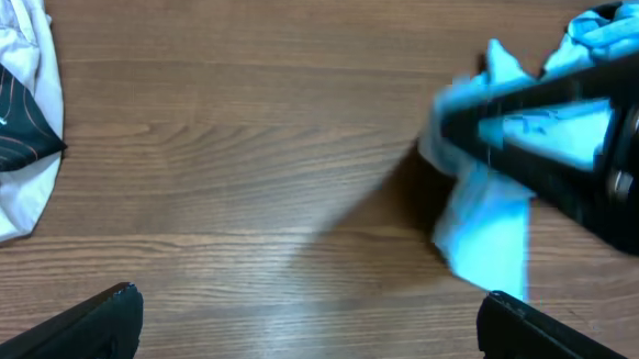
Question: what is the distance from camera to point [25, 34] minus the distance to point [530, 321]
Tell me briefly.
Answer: By about 27.6 cm.

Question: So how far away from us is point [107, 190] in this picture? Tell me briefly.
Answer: About 34.0 cm.

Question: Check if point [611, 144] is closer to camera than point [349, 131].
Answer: yes

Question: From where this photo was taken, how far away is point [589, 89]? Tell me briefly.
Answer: Depth: 11.3 cm.

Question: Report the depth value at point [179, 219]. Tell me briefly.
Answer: Close to 34.2 cm.

